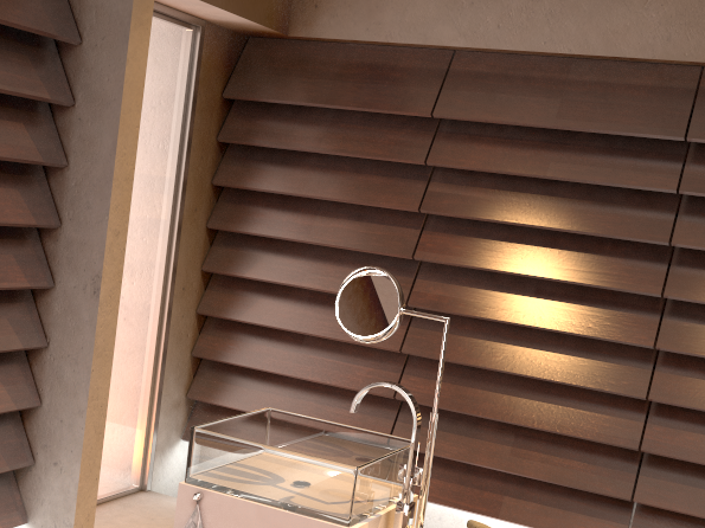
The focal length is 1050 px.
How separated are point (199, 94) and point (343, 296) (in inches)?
84.6

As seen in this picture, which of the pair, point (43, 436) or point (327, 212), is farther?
point (327, 212)

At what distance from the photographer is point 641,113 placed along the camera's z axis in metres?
3.83

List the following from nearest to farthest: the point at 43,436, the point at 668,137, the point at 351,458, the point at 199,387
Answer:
the point at 351,458 → the point at 43,436 → the point at 668,137 → the point at 199,387

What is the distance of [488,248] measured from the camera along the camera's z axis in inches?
161

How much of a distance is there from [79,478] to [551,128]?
209 cm

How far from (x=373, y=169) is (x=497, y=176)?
0.53 metres

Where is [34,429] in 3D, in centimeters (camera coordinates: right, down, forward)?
(-100, 52, 335)

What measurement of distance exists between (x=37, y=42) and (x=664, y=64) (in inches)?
87.9

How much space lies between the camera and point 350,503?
6.99 ft

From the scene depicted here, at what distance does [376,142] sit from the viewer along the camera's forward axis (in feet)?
14.0

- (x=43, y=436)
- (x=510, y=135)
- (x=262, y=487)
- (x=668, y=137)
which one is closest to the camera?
(x=262, y=487)

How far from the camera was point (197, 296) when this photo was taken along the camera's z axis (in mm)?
4620

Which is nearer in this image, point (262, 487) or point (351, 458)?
point (262, 487)

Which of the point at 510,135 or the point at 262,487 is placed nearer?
the point at 262,487

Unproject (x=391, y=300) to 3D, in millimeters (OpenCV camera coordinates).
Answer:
(93, 85, 2470)

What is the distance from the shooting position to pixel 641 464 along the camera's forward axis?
12.6ft

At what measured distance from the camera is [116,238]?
129 inches

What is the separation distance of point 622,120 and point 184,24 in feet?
5.89

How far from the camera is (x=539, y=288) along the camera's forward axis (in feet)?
13.2

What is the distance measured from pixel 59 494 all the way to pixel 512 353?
1736mm

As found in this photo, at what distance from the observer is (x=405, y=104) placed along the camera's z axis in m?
4.20

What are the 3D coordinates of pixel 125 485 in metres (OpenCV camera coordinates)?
(-0.94, 0.92, 4.40)
